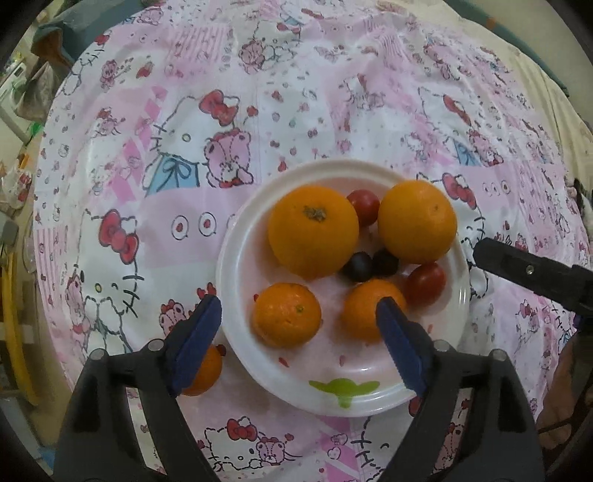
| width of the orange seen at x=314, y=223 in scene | 0.06 m |
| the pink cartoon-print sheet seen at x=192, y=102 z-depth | 0.20 m |
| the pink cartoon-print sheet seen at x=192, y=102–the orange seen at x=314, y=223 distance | 0.20 m |
